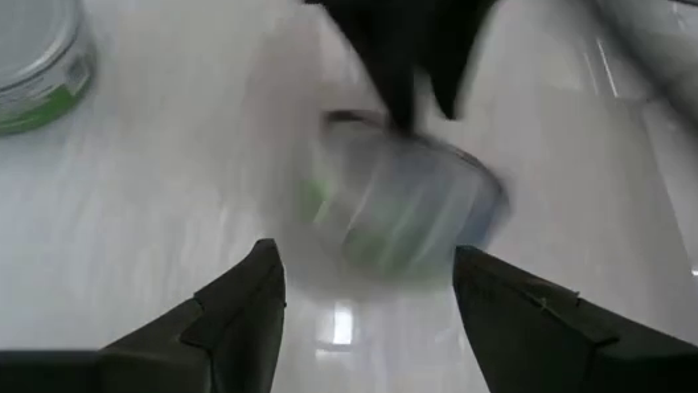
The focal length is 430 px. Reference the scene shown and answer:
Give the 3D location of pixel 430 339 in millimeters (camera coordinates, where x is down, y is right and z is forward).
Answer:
(68, 39, 208)

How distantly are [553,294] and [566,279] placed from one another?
0.612 ft

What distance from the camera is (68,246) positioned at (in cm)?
17.7

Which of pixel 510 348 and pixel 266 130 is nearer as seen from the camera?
pixel 510 348

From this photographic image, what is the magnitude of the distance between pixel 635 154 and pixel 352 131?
0.21 metres

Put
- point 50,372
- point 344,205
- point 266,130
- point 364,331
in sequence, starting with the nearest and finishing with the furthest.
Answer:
point 50,372
point 344,205
point 364,331
point 266,130

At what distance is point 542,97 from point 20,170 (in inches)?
11.65

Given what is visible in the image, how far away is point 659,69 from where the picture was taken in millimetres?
329

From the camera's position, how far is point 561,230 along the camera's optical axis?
25.1 cm

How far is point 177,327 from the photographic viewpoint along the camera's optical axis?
0.207 ft

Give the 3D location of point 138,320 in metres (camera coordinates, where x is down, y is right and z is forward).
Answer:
(0.052, -0.088, 0.175)

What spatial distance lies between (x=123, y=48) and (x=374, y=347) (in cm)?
19.5

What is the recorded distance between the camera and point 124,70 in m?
0.21

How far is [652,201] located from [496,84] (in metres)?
0.12

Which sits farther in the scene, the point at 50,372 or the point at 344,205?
the point at 344,205

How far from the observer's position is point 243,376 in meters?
0.07

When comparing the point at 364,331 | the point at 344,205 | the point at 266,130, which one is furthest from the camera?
the point at 266,130

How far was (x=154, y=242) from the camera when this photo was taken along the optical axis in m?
0.19

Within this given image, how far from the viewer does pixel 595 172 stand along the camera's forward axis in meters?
0.28

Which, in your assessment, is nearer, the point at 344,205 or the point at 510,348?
the point at 510,348

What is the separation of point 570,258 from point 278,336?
20.7 centimetres

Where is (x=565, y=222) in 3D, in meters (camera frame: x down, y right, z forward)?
(0.015, 0.126, 0.254)

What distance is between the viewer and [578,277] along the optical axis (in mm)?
244
